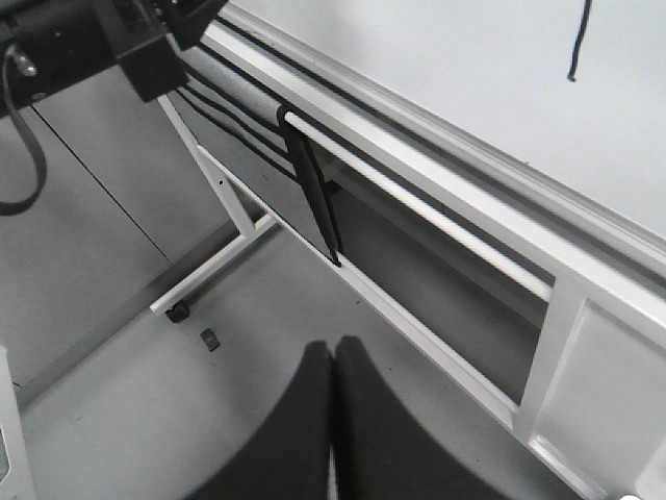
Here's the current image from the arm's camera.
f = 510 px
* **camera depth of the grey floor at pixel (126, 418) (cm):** 116
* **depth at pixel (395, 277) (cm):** 119
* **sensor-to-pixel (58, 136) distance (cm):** 86
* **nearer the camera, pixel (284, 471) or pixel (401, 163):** pixel (284, 471)
